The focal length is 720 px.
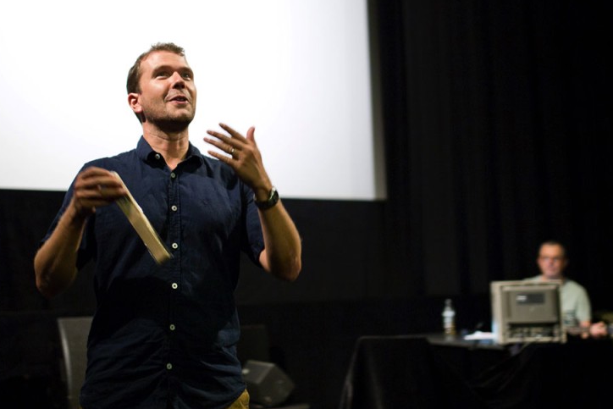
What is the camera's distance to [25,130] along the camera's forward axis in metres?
3.59

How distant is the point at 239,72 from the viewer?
13.9 ft

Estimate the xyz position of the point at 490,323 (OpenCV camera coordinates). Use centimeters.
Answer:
(136, 88, 531)

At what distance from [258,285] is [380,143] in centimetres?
135

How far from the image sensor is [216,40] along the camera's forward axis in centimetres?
417

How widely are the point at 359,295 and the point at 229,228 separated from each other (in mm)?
3264

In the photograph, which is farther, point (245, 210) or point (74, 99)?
point (74, 99)

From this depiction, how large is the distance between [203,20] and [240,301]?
1652 millimetres

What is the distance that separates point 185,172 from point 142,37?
8.16ft

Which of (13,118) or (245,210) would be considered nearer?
(245,210)

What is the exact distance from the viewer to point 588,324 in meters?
4.69

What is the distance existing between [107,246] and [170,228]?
0.13m

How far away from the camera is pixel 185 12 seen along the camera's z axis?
160 inches

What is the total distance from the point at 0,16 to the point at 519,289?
10.1ft

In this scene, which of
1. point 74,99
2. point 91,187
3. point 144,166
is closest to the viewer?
point 91,187

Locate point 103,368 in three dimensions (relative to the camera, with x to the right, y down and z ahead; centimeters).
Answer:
(-41, 33, 146)

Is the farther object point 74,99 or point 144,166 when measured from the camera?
point 74,99

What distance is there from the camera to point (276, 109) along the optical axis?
439 cm

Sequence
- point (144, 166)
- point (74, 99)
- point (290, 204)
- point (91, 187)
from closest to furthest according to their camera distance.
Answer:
1. point (91, 187)
2. point (144, 166)
3. point (74, 99)
4. point (290, 204)

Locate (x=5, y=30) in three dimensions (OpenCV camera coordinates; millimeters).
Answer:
(-1479, -853, 3559)

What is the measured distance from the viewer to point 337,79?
4745 millimetres

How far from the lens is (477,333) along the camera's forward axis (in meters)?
4.60

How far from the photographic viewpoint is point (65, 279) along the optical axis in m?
1.47
